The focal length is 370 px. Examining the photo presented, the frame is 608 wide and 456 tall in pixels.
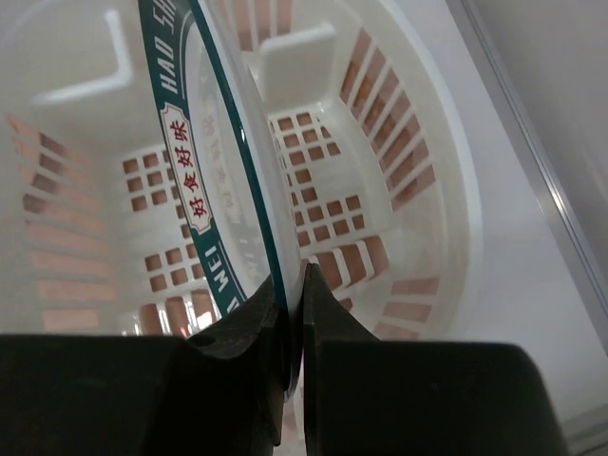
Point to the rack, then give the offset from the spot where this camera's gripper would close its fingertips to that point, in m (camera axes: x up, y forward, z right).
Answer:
(380, 190), offset (0.056, 0.245, 0.078)

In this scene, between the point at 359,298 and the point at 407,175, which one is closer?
the point at 407,175

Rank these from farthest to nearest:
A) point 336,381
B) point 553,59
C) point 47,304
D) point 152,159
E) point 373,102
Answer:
point 553,59, point 152,159, point 373,102, point 47,304, point 336,381

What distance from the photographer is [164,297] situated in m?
0.373

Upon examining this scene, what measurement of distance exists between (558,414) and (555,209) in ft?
0.746

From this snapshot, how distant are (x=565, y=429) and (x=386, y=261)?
0.262 m

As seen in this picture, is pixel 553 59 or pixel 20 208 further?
pixel 553 59

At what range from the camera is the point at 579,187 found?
447mm

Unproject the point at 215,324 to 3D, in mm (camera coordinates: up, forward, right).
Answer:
(-23, 86, -22)

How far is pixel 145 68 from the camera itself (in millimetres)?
339

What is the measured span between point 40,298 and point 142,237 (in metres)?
0.137

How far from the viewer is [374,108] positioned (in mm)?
354

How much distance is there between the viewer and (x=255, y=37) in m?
0.386

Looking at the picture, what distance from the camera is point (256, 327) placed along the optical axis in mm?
84

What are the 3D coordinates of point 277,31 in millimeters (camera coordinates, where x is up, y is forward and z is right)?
(193, 369, -34)

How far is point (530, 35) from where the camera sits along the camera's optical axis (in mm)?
462

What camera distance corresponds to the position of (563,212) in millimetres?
447

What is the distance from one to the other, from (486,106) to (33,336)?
1.660 feet
